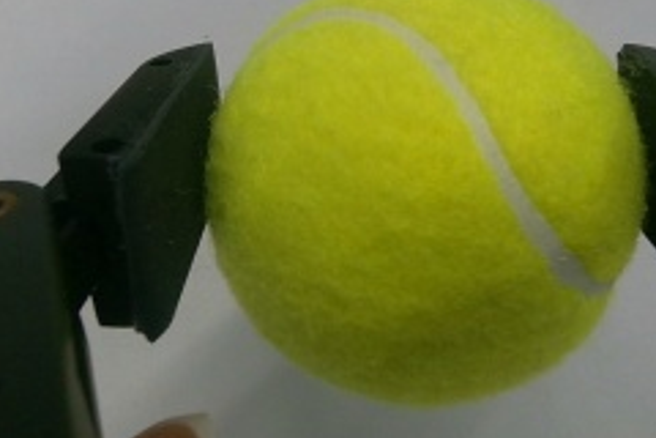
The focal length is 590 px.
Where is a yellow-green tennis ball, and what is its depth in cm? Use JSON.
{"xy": [427, 160], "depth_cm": 7.7}
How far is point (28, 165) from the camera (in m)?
0.17
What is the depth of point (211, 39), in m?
0.19
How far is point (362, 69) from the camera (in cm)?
8.3
